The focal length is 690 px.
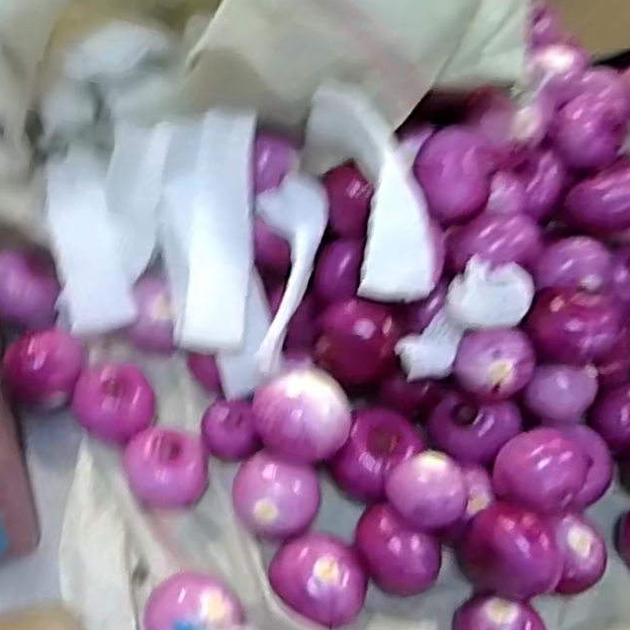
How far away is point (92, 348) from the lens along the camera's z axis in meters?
0.77

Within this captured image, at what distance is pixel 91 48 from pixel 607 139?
1.946 ft

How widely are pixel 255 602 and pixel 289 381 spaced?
0.714 ft

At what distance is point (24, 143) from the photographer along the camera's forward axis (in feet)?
2.58

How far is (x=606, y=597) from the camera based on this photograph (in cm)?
75.2

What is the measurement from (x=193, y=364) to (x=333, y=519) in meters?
0.24

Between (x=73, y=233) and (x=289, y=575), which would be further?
(x=73, y=233)

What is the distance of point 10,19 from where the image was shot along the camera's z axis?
2.314ft

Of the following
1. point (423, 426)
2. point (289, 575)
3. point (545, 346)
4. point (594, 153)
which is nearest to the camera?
point (289, 575)

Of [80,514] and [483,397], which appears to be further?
[483,397]

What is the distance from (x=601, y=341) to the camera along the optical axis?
70.6cm

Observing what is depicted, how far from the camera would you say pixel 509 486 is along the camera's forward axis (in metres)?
0.67

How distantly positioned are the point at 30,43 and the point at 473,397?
24.04 inches

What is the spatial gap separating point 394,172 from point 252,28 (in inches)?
7.31

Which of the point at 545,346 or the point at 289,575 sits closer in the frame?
the point at 289,575

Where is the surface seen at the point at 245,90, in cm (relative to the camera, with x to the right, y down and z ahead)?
(-7.3, -21.3, 70.0)

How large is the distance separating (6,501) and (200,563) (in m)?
0.21

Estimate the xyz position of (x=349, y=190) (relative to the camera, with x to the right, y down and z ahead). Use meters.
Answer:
(0.029, -0.123, 0.750)

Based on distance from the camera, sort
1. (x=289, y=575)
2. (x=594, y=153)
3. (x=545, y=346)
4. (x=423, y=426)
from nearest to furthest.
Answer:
1. (x=289, y=575)
2. (x=545, y=346)
3. (x=423, y=426)
4. (x=594, y=153)

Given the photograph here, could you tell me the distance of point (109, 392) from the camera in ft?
2.26

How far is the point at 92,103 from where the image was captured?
0.82 m

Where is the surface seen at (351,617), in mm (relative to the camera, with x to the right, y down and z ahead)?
(34, 289, 641)

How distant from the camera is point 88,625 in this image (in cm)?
60.6
